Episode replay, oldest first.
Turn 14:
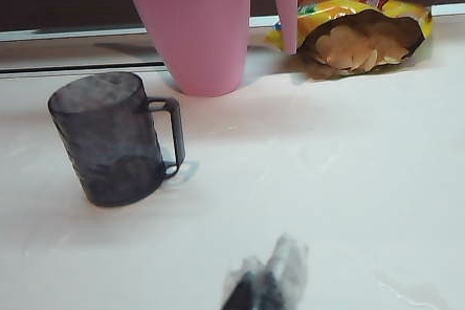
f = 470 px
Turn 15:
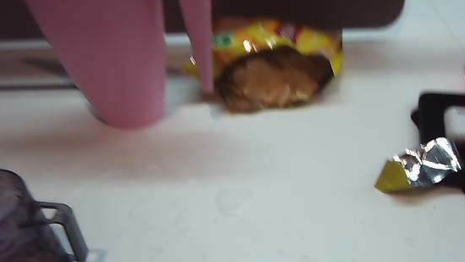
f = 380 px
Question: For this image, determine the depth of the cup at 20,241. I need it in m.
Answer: From the viewpoint of this photo, the cup at 20,241 is 0.294m away.

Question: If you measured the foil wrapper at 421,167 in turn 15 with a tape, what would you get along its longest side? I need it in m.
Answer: The estimated length of the foil wrapper at 421,167 in turn 15 is 0.092m.

